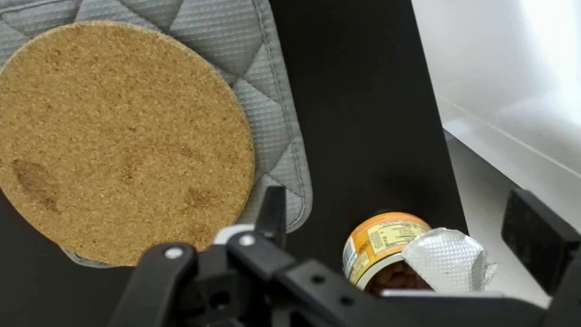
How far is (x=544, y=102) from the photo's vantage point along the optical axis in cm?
38.1

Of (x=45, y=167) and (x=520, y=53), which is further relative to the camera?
(x=520, y=53)

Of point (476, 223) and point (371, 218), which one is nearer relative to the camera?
point (371, 218)

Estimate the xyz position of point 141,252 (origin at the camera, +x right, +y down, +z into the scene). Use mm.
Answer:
(-115, 69, 321)

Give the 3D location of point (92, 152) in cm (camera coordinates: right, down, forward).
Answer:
(-13.7, -0.7, 29.2)

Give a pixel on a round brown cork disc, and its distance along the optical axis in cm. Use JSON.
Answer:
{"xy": [123, 144], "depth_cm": 29.0}

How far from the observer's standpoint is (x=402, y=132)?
0.31 metres

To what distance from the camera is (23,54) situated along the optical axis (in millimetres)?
269

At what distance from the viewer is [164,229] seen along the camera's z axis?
31.4cm

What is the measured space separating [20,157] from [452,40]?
0.52 meters

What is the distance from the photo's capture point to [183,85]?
276 millimetres

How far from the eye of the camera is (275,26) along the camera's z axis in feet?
0.89

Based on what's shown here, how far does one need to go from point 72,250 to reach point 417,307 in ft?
0.99

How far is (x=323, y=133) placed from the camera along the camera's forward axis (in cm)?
30.6

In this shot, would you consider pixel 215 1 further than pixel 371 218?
No

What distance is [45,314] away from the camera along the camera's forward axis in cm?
35.9

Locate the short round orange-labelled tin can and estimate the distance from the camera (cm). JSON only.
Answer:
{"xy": [385, 237], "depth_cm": 30.2}

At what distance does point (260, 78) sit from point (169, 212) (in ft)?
0.40

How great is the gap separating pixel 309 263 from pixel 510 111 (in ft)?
1.46
